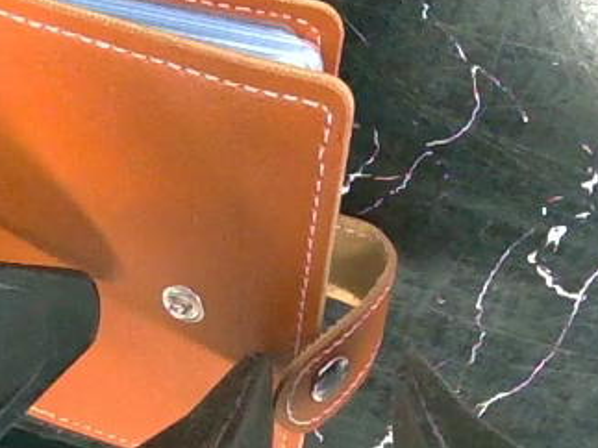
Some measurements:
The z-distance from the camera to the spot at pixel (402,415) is 12 cm.
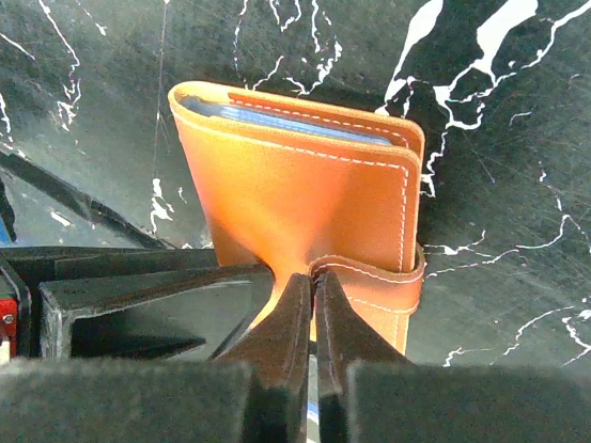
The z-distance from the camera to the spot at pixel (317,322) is 10 cm.
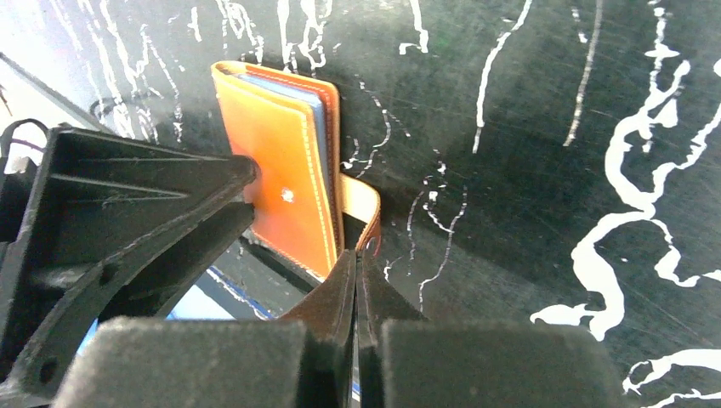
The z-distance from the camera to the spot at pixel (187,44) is 20 cm.
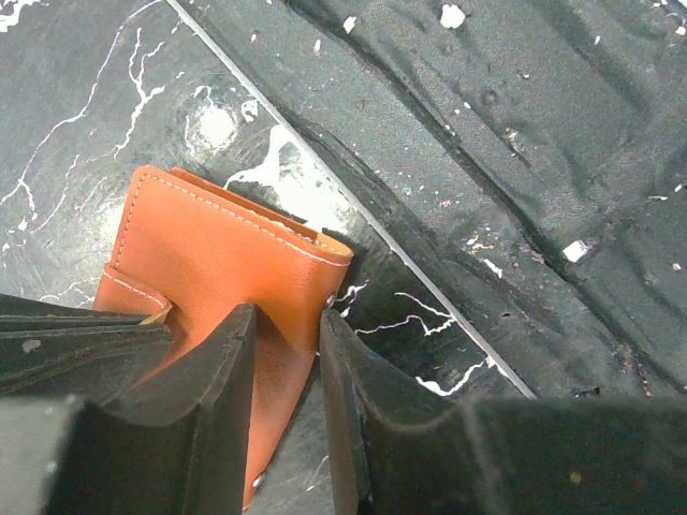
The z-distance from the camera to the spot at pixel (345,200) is 15 cm.
